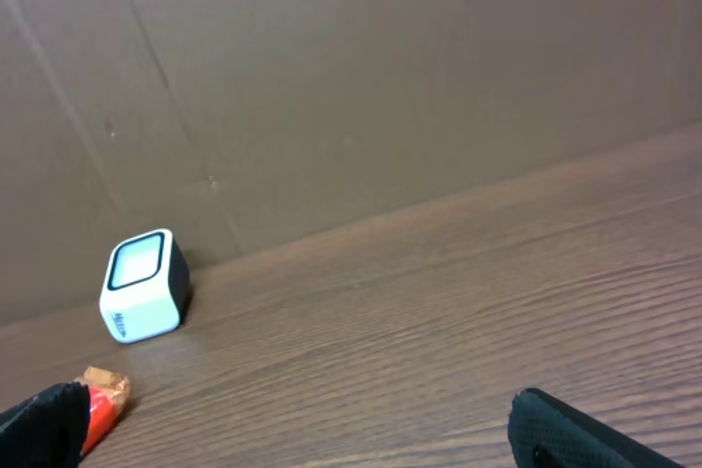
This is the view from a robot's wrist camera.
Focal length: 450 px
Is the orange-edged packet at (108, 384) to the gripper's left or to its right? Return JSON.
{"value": "left"}
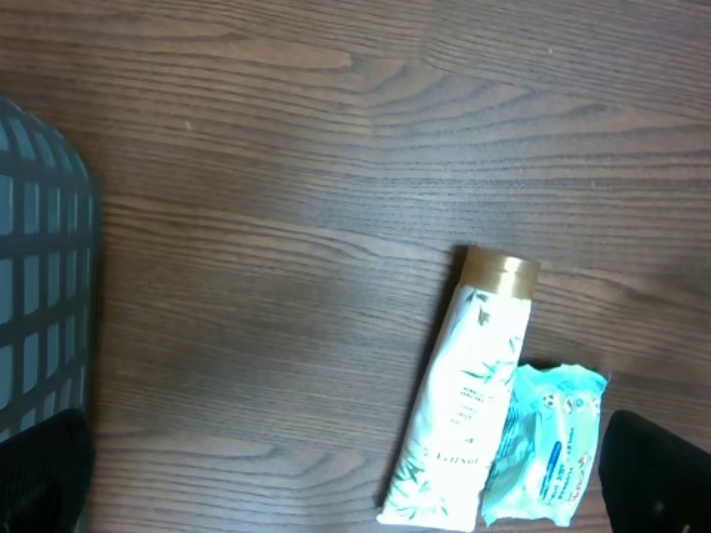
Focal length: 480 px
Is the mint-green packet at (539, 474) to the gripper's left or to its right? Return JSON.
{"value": "right"}
